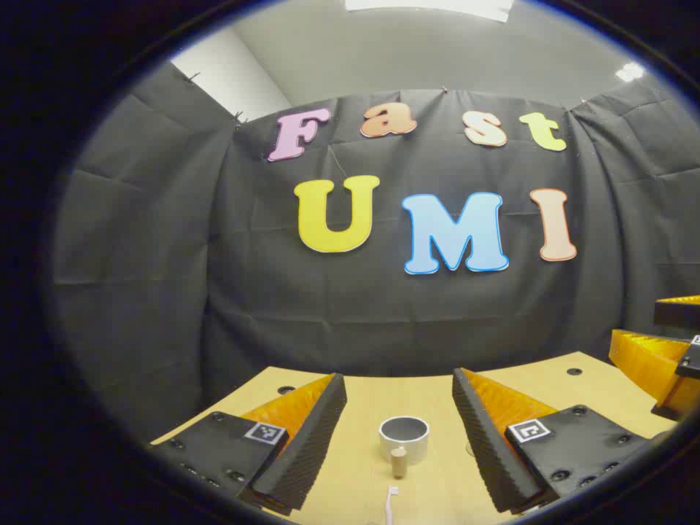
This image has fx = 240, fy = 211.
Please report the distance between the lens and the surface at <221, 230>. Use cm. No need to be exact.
93 cm
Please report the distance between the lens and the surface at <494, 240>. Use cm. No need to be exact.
69 cm
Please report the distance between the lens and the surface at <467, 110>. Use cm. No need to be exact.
74 cm
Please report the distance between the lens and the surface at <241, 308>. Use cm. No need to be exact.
88 cm
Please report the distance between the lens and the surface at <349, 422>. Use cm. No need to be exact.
44 cm
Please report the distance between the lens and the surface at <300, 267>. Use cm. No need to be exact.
84 cm
